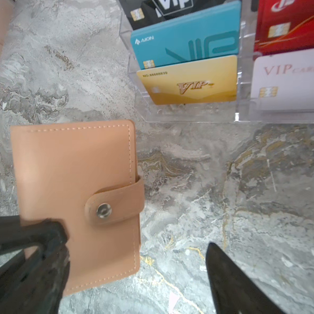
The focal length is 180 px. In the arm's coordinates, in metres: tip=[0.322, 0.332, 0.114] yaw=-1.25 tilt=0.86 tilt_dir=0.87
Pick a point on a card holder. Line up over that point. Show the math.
Card holder: pixel (73, 188)
Spot straight below the gripper: (186, 226)
Error right in the image: about -0.035 m
Error up in the image: about 0.033 m
Image right, in the arm's axes = (cos(yaw), sin(yaw)) = (cos(-1.25), sin(-1.25)) = (0.315, -0.949)
Image up, in the arm's axes = (-sin(yaw), cos(yaw)) = (0.949, 0.315)
Move = error right * image right + error up * image up = -0.035 * (0.315, -0.949) + 0.033 * (0.949, 0.315) = (0.020, 0.044) m
New position = tip + move = (0.322, 0.332) + (0.020, 0.044) = (0.342, 0.376) m
Length of the move = sqrt(0.020^2 + 0.044^2) = 0.048 m
Lined up to begin with (within 0.02 m)? 0.048 >= 0.02, so no
